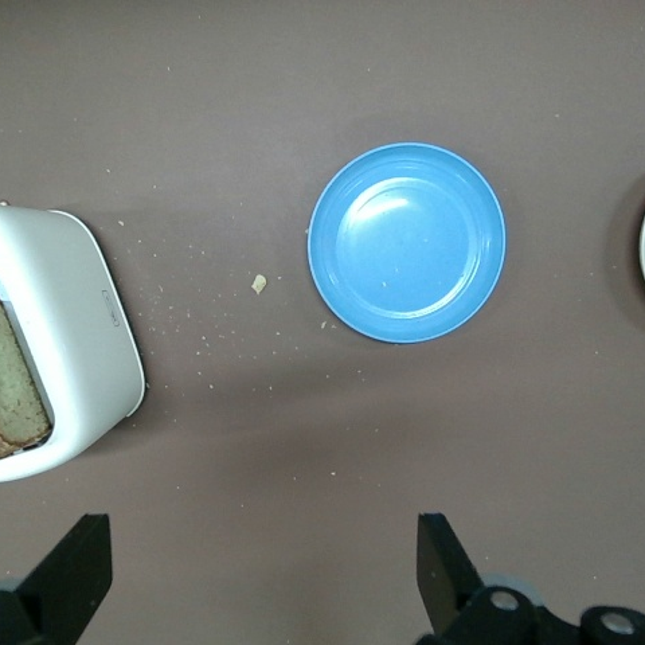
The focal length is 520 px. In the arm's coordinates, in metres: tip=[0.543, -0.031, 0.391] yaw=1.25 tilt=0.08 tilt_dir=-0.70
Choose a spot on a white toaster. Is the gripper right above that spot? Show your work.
White toaster: pixel (81, 316)
Where the gripper would land: (300, 324)
Error right in the image ≈ -0.187 m
Error up in the image ≈ 0.028 m
Image right, in the arm's axes = (cos(yaw), sin(yaw)) = (cos(1.25), sin(1.25)) = (0.315, 0.949)
Image up, in the arm's axes = (-sin(yaw), cos(yaw)) = (-0.949, 0.315)
Move = error right × image right + error up × image up = -0.187 × (0.315, 0.949) + 0.028 × (-0.949, 0.315) = (-0.085, -0.169) m
Goal = tip + move = (0.543, -0.031) + (-0.085, -0.169) = (0.458, -0.200) m
Distance to move = √((-0.085)² + (-0.169)²) = 0.189 m
Lined up (within 0.02 m)? 0.189 ≥ 0.02, so no
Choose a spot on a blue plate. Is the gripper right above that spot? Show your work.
Blue plate: pixel (405, 242)
Where the gripper would land: (300, 324)
Error right in the image ≈ 0.109 m
Error up in the image ≈ 0.084 m
Image right, in the arm's axes = (cos(yaw), sin(yaw)) = (cos(1.25), sin(1.25)) = (0.315, 0.949)
Image up, in the arm's axes = (-sin(yaw), cos(yaw)) = (-0.949, 0.315)
Move = error right × image right + error up × image up = 0.109 × (0.315, 0.949) + 0.084 × (-0.949, 0.315) = (-0.045, 0.130) m
Goal = tip + move = (0.543, -0.031) + (-0.045, 0.130) = (0.498, 0.099) m
Distance to move = √((-0.045)² + 0.130²) = 0.138 m
Lined up (within 0.02 m)? 0.138 ≥ 0.02, so no
